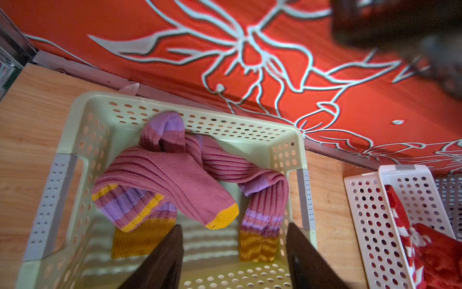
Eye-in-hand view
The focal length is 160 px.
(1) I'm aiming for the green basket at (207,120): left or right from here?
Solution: Left
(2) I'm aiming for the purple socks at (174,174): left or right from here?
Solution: Left
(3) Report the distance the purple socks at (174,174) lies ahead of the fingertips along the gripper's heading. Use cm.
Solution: ~9.3 cm
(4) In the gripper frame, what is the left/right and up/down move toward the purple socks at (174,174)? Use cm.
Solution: Left: 7.1 cm, down: 3.5 cm
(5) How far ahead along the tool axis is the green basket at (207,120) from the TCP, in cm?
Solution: ~15.3 cm
